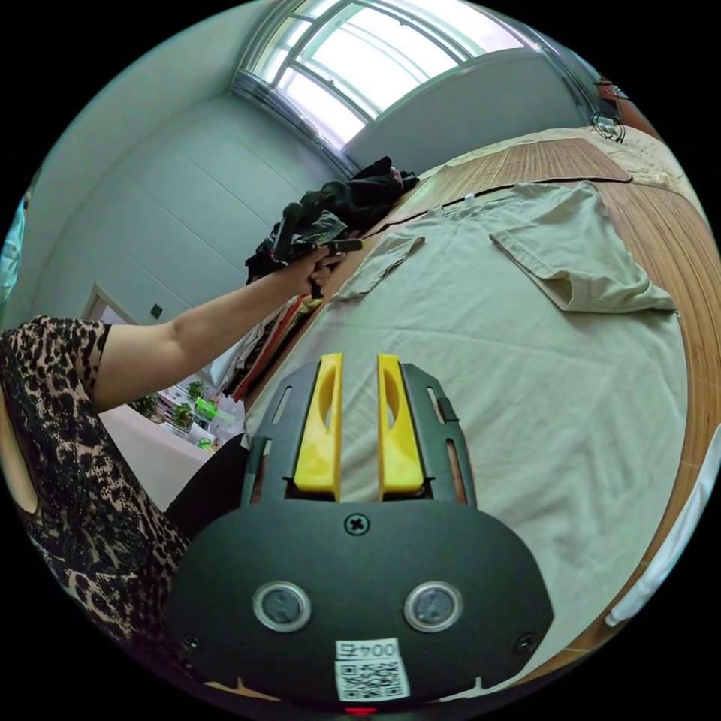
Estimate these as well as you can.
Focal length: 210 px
[request] Looking at this photo, what's the depth of the point at column 440, row 325?
(A) 0.242 m
(B) 0.514 m
[reply] A
[request] At what distance from the camera does the point at column 472, row 444 appear?
(A) 0.145 m
(B) 0.070 m
(C) 0.299 m
[reply] A
[request] Figure out the depth difference between the point at column 531, row 368 and the closer point at column 391, row 469
(A) 0.027 m
(B) 0.055 m
(C) 0.039 m
(D) 0.078 m
[reply] D
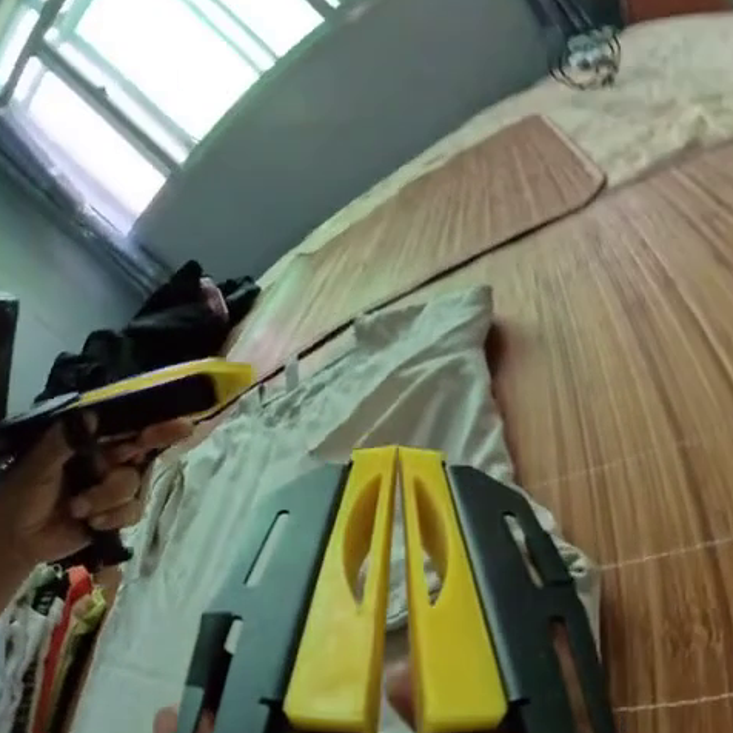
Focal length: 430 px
[request] Looking at this photo, what's the depth of the point at column 585, row 441?
(A) 0.120 m
(B) 0.067 m
(C) 0.216 m
(D) 0.037 m
[reply] C
[request] At what distance from the camera does the point at column 164, row 230 appear?
(A) 4.563 m
(B) 2.411 m
[reply] B
[request] Figure out the depth difference between the point at column 234, row 308 and the closer point at column 341, row 707
(A) 0.617 m
(B) 1.247 m
[reply] B
